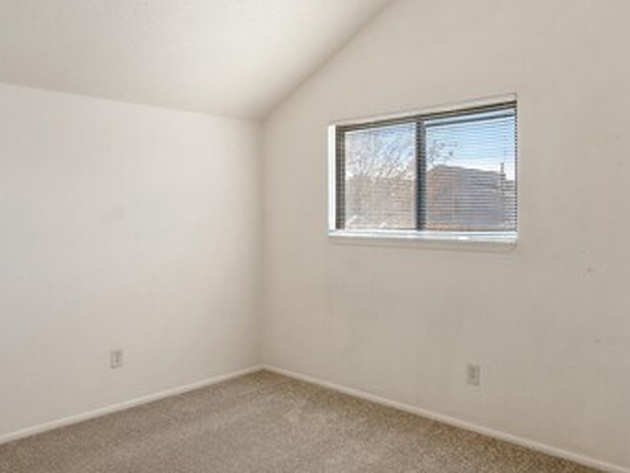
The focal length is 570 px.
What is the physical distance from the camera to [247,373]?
4.23 metres

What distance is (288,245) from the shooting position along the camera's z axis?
13.6 ft

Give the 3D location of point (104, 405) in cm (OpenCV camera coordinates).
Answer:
(-125, 100, 352)

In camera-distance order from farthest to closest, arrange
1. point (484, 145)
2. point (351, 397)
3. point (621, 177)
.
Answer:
point (351, 397)
point (484, 145)
point (621, 177)

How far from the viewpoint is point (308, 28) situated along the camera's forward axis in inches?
133

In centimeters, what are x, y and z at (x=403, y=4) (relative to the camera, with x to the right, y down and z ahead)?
(53, -139, 334)

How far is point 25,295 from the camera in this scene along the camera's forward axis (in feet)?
10.4

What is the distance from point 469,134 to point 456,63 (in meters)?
0.40

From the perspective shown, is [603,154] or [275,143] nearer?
[603,154]

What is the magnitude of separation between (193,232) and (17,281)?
1127mm

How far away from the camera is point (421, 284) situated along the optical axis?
334 cm

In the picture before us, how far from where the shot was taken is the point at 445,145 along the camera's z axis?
131 inches

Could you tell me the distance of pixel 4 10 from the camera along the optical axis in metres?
2.58

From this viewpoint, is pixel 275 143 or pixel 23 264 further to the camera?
pixel 275 143

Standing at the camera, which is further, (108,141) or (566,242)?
(108,141)

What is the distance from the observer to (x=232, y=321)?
4176 millimetres

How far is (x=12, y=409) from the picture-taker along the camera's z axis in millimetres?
3135

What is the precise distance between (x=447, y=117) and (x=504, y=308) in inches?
45.0

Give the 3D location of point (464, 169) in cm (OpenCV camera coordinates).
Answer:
(86, -39, 324)

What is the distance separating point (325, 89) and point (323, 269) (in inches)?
47.9

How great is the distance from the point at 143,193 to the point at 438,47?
2006mm

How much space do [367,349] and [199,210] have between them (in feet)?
4.83

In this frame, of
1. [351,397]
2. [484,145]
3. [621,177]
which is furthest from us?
[351,397]
